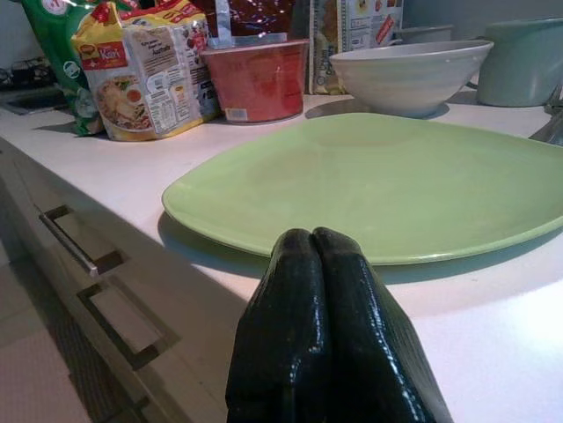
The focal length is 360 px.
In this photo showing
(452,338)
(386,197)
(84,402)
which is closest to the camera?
(452,338)

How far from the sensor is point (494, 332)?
4.54 inches

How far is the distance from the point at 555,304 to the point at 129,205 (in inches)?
9.42

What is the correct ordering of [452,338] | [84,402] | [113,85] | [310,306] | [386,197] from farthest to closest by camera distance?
[84,402], [113,85], [386,197], [452,338], [310,306]

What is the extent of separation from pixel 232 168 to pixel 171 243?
0.293 ft

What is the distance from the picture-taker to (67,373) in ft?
3.28

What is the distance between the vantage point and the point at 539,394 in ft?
0.31

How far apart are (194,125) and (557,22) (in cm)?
39.2

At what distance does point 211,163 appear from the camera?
0.26m

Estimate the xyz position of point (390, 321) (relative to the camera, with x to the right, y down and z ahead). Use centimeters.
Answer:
(1.9, 1.9, 6.3)

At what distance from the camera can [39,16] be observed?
388 mm

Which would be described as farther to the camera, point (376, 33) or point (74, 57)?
point (376, 33)

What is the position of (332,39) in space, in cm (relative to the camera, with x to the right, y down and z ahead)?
(7.5, -25.2, 51.1)

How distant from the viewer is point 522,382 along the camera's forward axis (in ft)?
0.33

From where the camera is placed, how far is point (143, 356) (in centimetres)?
39.6

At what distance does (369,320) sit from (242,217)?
0.15 metres

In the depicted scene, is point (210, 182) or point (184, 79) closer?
point (210, 182)

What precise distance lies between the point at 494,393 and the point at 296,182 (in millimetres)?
174

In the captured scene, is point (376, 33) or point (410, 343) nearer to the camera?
point (410, 343)

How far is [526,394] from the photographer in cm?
9.6

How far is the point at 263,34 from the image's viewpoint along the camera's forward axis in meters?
0.48

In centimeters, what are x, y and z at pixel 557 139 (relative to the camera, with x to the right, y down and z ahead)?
(20.9, -5.5, 26.2)
